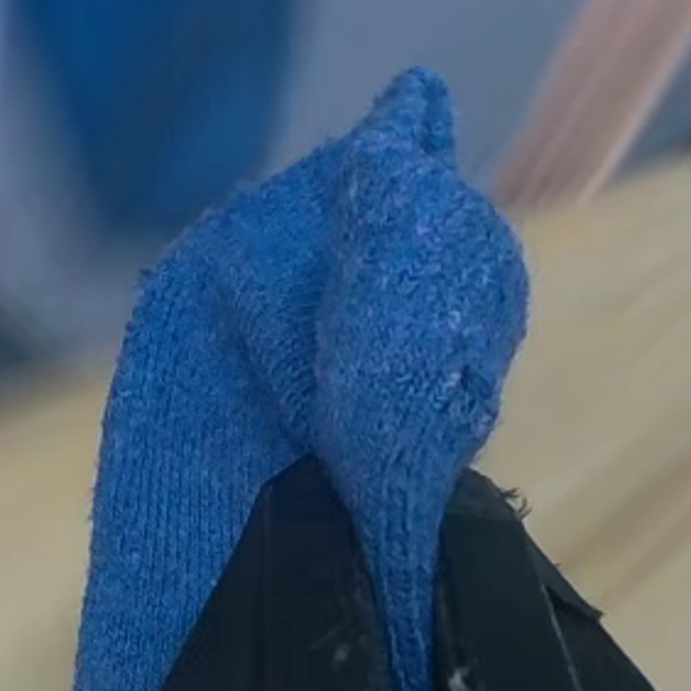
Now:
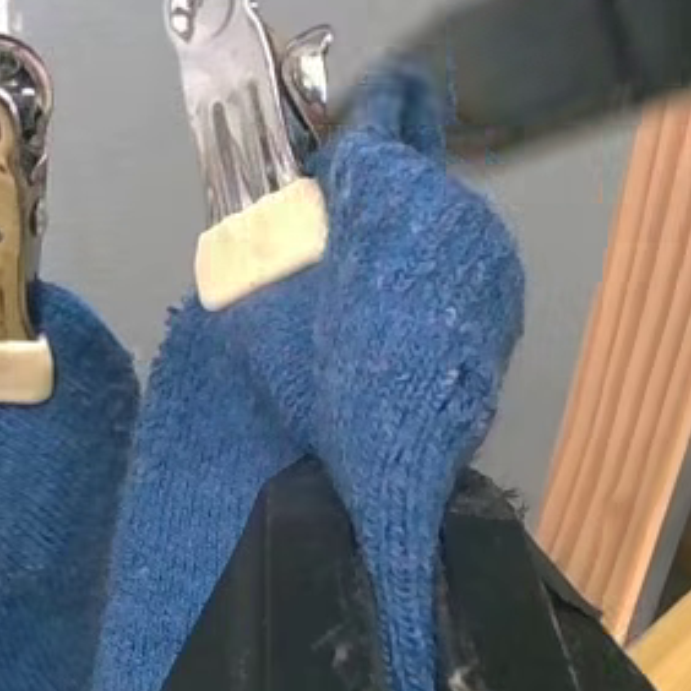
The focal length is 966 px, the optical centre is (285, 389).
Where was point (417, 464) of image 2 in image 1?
moved
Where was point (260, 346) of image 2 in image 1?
moved
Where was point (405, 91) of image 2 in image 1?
moved
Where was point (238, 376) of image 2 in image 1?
moved
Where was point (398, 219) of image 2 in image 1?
moved
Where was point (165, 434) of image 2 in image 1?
moved
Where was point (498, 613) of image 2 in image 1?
on the gripper
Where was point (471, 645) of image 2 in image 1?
on the gripper
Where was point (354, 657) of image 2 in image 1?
on the gripper
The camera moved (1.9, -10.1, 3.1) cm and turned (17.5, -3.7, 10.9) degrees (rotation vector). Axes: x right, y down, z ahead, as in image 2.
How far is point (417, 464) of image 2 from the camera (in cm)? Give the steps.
In image 1: it moved, so can't triangulate
Estimated depth: about 7.4 cm
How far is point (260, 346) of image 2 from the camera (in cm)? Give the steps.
In image 1: it moved, so can't triangulate
Estimated depth: about 10.5 cm
